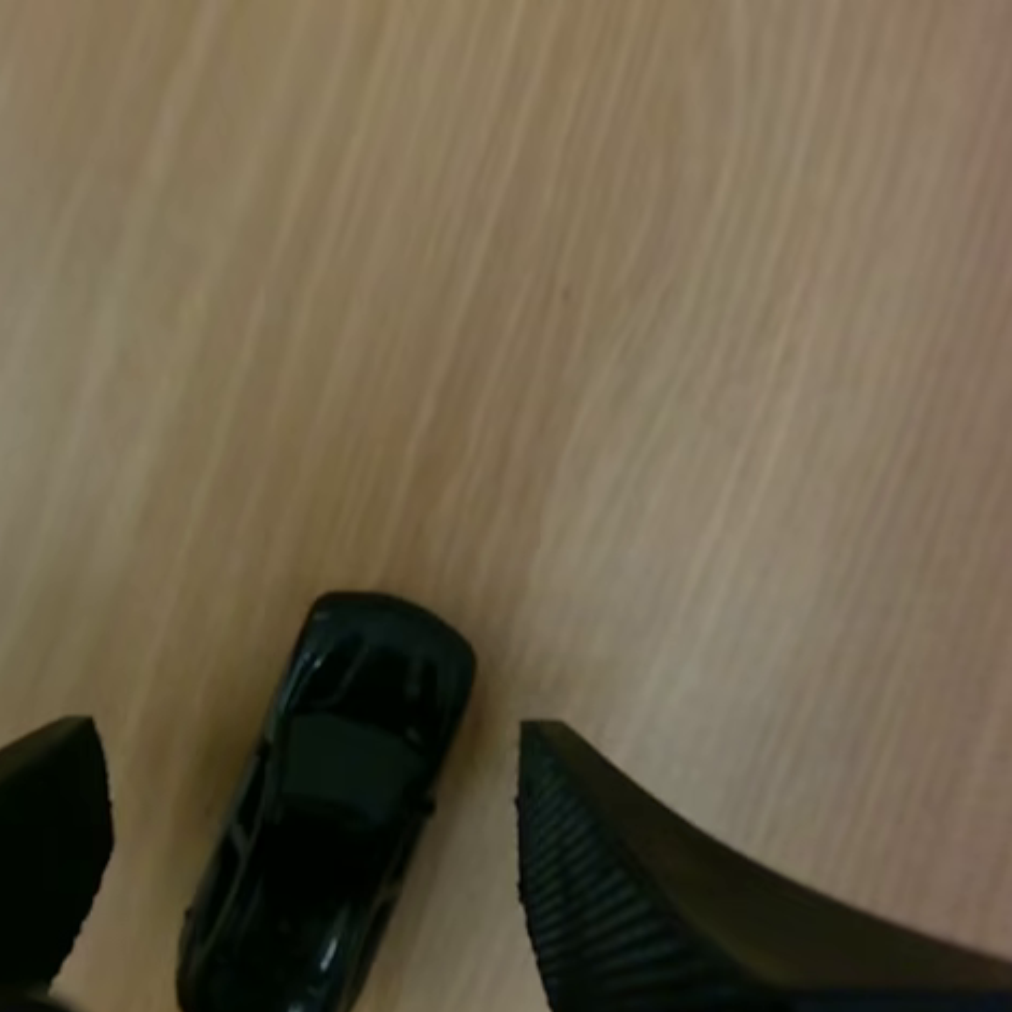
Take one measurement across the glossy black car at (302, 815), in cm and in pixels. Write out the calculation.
True size ≈ 2.7 cm
Edges: (238, 790), (410, 859)
Apparent size = sqrt((410 - 238)^2 + (859 - 790)^2) = 185 px
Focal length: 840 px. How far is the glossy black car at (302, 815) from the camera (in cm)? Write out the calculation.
Depth = focal length * true size / apparent size = 840 * 2.7 / 185 = 12.3 cm
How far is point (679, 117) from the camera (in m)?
0.14
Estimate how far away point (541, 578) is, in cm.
13.8
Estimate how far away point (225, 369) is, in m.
0.13
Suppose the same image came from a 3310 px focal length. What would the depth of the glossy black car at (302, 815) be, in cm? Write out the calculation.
Depth = focal length * true size / apparent size = 3310 * 2.7 / 185 = 48.3 cm
